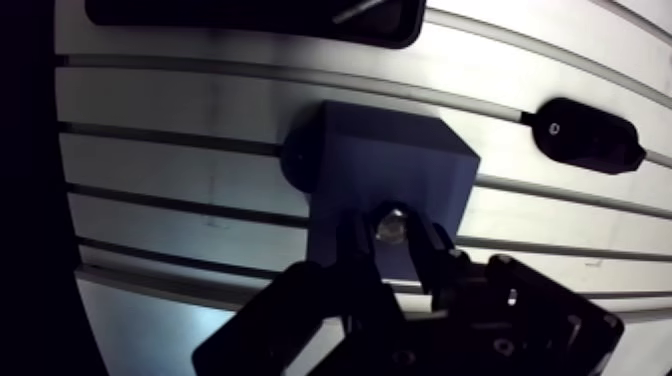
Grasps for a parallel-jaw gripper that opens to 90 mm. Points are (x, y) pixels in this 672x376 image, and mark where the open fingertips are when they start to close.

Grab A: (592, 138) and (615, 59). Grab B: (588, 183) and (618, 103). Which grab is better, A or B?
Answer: B

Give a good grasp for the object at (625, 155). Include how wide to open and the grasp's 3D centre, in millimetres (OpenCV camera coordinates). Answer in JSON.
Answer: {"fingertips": [[581, 190], [607, 94]], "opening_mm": 76, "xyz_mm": [199, -35, 226]}

